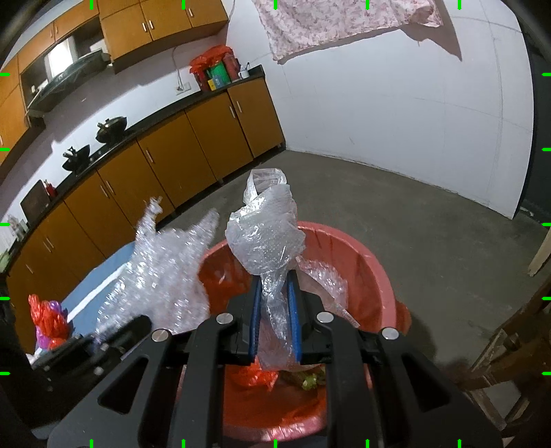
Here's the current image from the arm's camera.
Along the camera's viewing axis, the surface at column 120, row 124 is 120 centimetres out.
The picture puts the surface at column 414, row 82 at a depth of 68 centimetres.
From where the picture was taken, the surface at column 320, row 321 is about 7 centimetres away.
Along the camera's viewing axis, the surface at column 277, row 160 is 182 centimetres out.
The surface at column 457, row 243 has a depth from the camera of 65 centimetres.
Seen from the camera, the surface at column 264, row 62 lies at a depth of 138 centimetres.
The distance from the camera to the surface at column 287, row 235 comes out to 11 centimetres.
